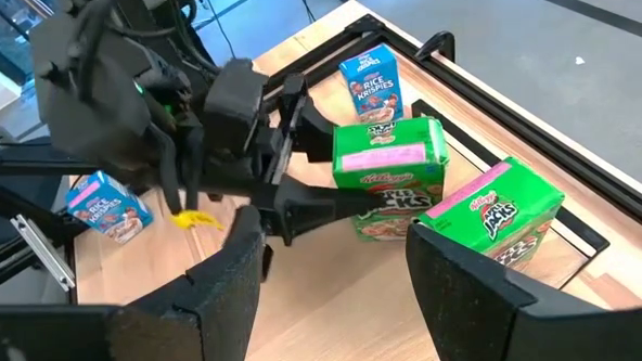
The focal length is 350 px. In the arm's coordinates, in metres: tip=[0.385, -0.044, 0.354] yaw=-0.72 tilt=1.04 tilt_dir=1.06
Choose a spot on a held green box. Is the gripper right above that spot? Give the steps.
Held green box: pixel (388, 170)
Going straight down, the gripper lands at: (407, 360)
Gap right in the picture ≈ 0.017 m, after correcting for the viewing angle (in raw pixels, the point is left of the landing spot)
Gap up in the picture ≈ 0.093 m
Picture right, in the arm's axes = (cos(yaw), sin(yaw)) = (cos(-0.72), sin(-0.72)) = (0.752, -0.659)
Picture up, in the arm's axes = (-sin(yaw), cos(yaw)) = (0.659, 0.752)
Move = gap right × picture right + gap up × picture up = 0.017 × (0.752, -0.659) + 0.093 × (0.659, 0.752) = (0.074, 0.059) m
Goal = tip + move = (0.385, -0.044) + (0.074, 0.059) = (0.459, 0.015) m
Length of the move = √(0.074² + 0.059²) = 0.095 m
Lined up (within 0.02 m)? 0.095 ≥ 0.02, so no
